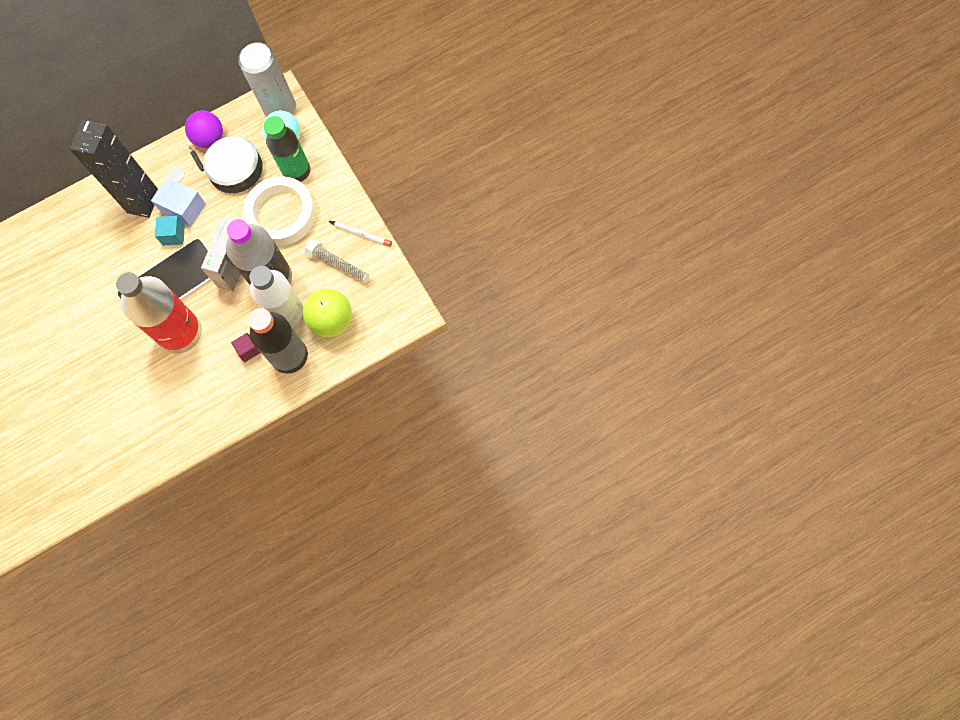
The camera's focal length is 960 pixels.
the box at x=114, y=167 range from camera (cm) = 135
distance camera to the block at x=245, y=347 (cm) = 136
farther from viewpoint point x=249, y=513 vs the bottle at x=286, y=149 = point x=249, y=513
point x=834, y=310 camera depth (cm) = 207
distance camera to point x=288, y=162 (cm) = 142
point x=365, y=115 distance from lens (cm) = 232
